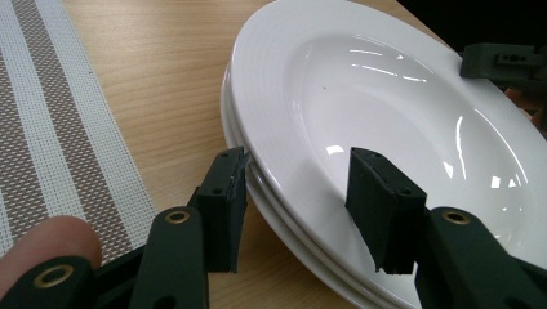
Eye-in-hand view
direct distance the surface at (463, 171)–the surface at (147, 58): 224 millimeters
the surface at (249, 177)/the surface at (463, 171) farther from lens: the surface at (463, 171)
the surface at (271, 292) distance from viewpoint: 123 millimeters
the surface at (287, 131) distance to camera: 108 millimeters
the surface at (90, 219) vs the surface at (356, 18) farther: the surface at (356, 18)
